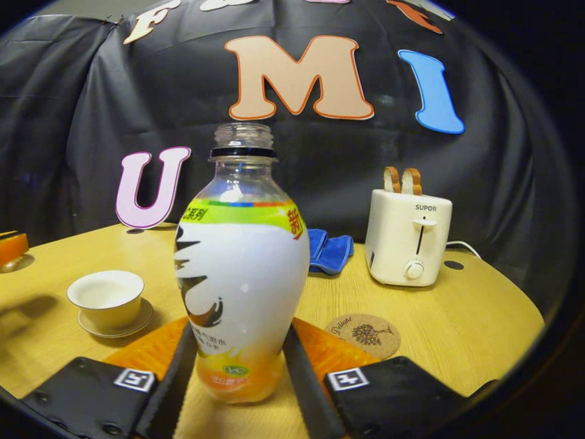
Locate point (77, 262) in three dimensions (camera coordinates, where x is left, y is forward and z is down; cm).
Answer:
(43.7, 29.9, 10.6)

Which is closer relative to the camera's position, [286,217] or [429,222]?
[286,217]

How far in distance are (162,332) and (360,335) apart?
0.218 m

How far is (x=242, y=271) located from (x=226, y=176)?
46 millimetres

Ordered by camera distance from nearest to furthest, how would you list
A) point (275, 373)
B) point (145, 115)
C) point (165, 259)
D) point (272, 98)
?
point (275, 373), point (165, 259), point (272, 98), point (145, 115)

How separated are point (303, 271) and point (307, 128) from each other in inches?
21.59

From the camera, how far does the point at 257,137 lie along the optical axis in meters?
0.094

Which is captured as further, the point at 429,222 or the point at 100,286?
the point at 429,222

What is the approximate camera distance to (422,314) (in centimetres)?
26.7

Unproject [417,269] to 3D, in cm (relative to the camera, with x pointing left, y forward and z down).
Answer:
(-21.3, 32.7, 9.1)

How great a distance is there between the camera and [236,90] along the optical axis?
1.723 ft

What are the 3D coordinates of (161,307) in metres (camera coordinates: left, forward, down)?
(0.167, 0.240, 0.135)

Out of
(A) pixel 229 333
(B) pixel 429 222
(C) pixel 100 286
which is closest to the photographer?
(A) pixel 229 333

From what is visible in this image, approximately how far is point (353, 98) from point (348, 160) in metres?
0.200

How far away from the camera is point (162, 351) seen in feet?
0.259

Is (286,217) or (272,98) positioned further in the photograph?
(272,98)

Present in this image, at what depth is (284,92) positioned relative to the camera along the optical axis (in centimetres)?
50.8

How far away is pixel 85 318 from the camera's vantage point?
0.475 ft

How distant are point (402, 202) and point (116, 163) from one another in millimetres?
950

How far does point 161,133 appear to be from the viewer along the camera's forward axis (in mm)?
627

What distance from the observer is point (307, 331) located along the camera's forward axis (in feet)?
0.389

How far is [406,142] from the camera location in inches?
22.29

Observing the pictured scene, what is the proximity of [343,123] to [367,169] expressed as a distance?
0.508ft
